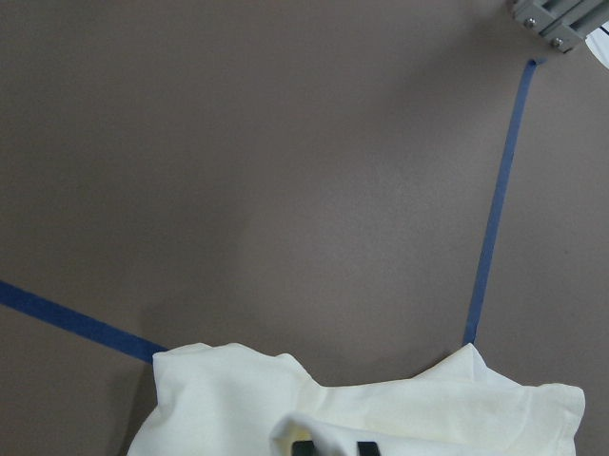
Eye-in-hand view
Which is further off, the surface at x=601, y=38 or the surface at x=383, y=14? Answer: The surface at x=601, y=38
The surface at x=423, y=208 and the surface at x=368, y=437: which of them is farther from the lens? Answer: The surface at x=423, y=208
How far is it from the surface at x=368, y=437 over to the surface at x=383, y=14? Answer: Around 12.0 inches
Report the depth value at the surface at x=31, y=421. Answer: Around 8.2 inches
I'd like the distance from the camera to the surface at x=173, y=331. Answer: Around 9.4 inches
